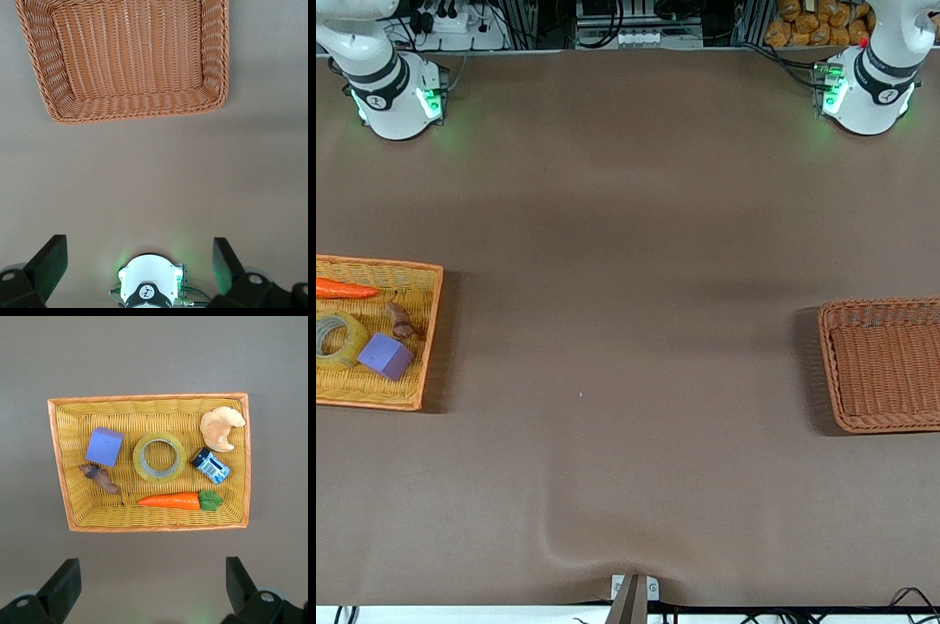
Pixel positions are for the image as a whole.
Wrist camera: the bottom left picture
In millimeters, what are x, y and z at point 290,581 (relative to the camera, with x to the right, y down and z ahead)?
(348, 285, 607)

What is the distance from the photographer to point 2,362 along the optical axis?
1.806 feet

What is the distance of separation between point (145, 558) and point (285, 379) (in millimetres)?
525

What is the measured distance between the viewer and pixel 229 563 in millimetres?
137

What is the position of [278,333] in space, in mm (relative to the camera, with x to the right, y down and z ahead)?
(257, -282, 493)

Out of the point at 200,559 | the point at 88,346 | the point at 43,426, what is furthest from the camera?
the point at 200,559

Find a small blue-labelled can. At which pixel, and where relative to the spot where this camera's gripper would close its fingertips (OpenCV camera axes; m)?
(211, 464), offset (0.122, -0.072, 0.356)

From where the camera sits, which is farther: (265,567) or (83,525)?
(265,567)

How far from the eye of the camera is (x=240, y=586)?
0.11m

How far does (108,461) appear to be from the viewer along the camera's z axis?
514 mm

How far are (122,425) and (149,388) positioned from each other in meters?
0.10

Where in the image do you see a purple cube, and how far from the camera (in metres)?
[104,447], 0.508 metres

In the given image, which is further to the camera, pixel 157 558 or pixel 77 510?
pixel 157 558

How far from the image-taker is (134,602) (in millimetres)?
650

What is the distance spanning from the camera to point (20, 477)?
60.2 centimetres

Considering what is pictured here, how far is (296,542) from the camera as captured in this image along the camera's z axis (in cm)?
58.4

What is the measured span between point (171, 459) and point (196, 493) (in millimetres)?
97

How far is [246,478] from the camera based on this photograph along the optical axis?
1.664 ft

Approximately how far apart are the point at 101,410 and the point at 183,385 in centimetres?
18.1
